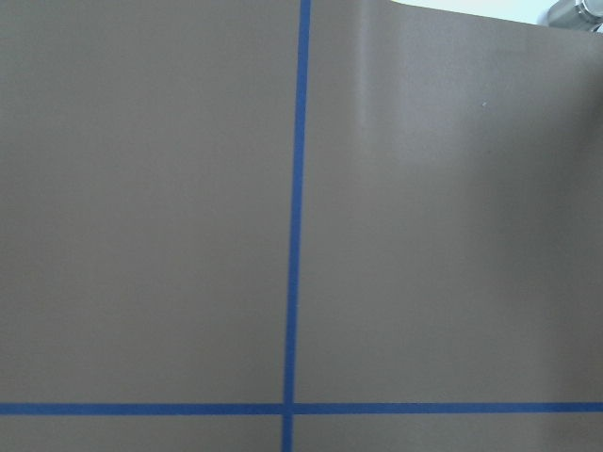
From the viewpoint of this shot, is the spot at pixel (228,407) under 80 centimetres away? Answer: Yes.
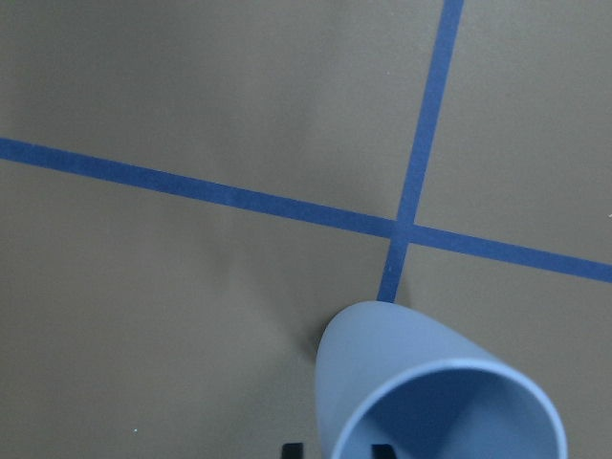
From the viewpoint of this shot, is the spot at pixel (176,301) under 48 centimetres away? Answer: Yes.
